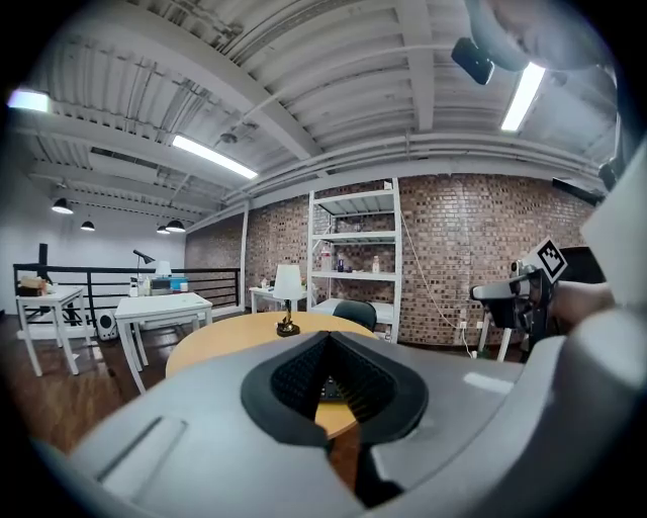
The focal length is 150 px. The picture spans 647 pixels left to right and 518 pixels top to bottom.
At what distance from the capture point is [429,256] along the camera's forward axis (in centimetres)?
176.2

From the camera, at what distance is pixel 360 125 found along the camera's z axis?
171.4 cm

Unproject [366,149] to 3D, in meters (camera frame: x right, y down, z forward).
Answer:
(0.544, -1.508, 1.868)

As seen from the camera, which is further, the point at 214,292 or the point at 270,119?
the point at 214,292

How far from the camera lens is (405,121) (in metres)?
1.511

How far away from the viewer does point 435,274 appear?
5.626 ft

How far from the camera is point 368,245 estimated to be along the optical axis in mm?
2128

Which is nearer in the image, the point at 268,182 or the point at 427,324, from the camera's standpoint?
the point at 427,324

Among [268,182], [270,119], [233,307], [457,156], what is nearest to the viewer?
[270,119]

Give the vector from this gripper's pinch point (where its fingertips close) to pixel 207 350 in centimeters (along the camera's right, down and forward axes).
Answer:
(-55.6, 37.9, 41.5)

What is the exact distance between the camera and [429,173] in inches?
69.17

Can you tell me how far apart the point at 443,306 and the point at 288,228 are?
275.6 centimetres

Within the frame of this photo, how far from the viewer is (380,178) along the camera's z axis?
207.2cm

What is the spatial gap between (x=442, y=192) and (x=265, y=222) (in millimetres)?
3202

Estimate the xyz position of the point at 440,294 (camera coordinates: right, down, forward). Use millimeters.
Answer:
(1433, 497, 1666)

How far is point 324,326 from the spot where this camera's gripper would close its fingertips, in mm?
894

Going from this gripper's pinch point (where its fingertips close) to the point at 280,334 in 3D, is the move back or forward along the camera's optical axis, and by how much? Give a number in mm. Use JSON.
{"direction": "forward", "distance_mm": 638}

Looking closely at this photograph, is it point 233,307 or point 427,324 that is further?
point 233,307

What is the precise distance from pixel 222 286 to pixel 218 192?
2313 mm

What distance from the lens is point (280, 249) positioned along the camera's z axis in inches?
112.34

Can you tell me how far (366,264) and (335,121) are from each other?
80.16 inches

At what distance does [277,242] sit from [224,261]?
2101 mm

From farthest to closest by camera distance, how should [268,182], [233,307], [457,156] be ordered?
[233,307] → [268,182] → [457,156]

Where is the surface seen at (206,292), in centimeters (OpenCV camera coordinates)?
(-314.7, 96.0, 331.3)

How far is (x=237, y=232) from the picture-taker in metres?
3.585

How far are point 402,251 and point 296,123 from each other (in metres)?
2.213

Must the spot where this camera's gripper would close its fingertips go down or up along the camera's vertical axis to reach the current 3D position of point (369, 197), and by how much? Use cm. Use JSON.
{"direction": "up", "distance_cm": 70.5}
